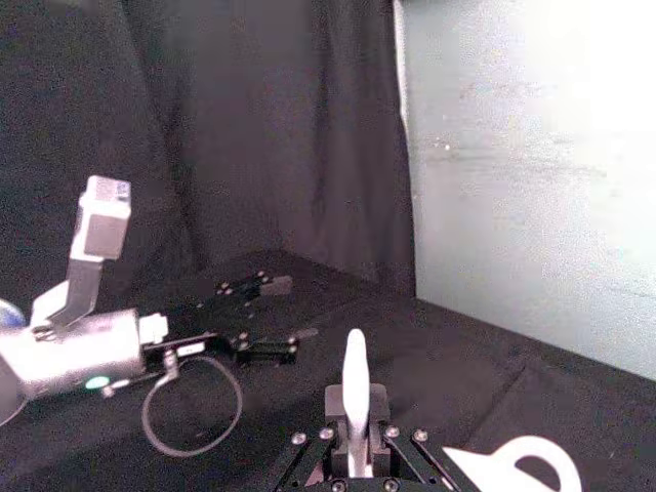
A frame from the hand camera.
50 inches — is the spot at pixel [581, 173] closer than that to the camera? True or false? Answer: True.
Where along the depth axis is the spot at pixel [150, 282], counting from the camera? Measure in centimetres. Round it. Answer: 78 centimetres, roughly.
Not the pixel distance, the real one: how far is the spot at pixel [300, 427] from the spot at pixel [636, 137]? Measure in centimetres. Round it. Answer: Roughly 63 centimetres.
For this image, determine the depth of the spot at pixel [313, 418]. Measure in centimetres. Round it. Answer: Depth: 41 centimetres.
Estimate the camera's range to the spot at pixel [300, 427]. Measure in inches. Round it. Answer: About 16 inches.
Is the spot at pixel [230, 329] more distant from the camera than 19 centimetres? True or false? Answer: True.
